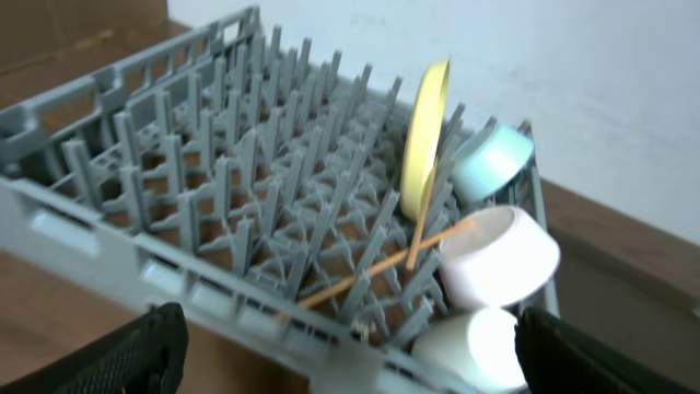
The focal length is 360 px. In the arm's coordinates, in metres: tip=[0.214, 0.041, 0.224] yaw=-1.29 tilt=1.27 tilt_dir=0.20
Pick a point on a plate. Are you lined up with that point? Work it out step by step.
Plate: pixel (424, 138)
Where the gripper would land if lowered vertically: below the image
Gap right in the image ~ 0.089 m
Gap up in the image ~ 0.227 m
Image right, in the arm's axes = (cos(yaw), sin(yaw)) = (cos(-1.29), sin(-1.29)) = (0.277, -0.961)
Image up, in the arm's axes = (-sin(yaw), cos(yaw)) = (0.961, 0.277)
Move = gap right * image right + gap up * image up = 0.089 * (0.277, -0.961) + 0.227 * (0.961, 0.277) = (0.243, -0.023) m
Goal = tip + move = (0.214, 0.041) + (0.243, -0.023) = (0.457, 0.018) m
Distance to move = sqrt(0.243**2 + (-0.023)**2) = 0.244 m
Lined up (within 0.02 m)? 0.244 >= 0.02, so no
